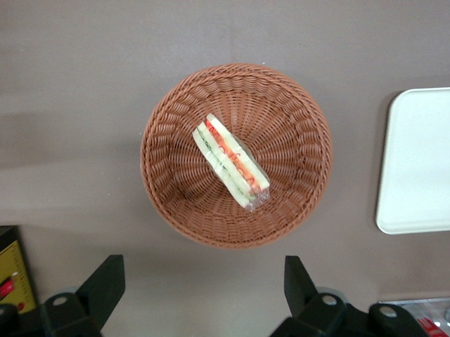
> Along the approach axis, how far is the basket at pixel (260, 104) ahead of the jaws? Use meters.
0.292 m
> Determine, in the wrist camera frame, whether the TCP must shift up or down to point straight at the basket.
Up
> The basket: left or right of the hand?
Right
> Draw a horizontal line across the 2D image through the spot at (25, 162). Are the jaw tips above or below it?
Below
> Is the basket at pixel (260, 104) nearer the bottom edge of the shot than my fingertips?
No
